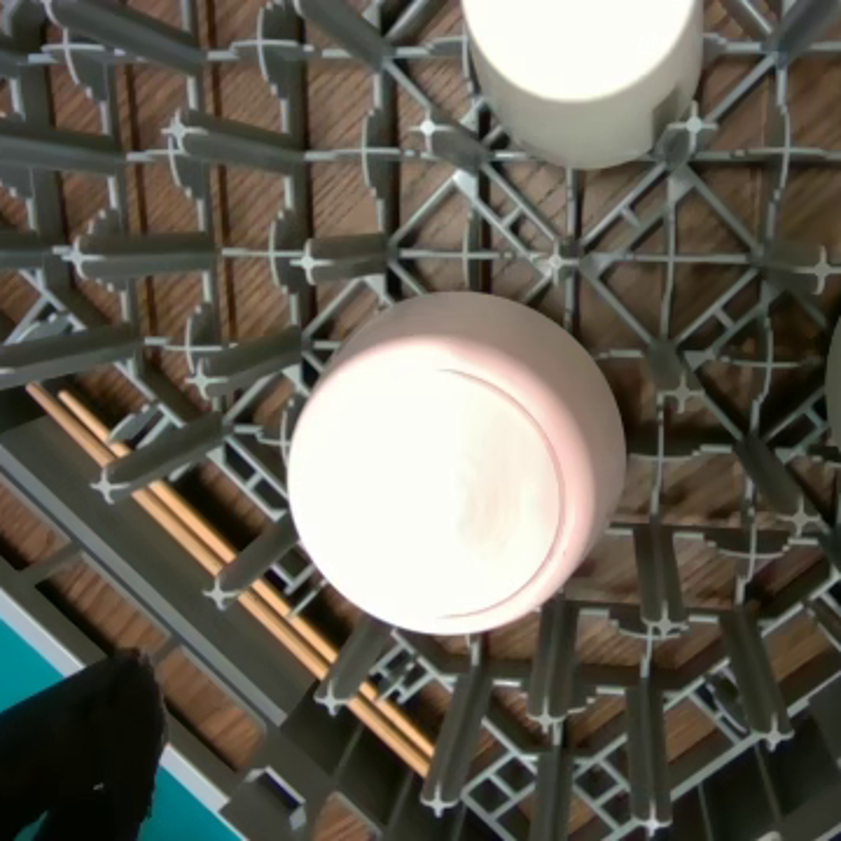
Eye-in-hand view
how wide would u say the white bowl located at (456, 463) is
Answer in centimetres.
about 9.8 centimeters
I want to know how far the white bowl located at (456, 463) is from the camera. Answer in centimetres.
about 23.0 centimeters
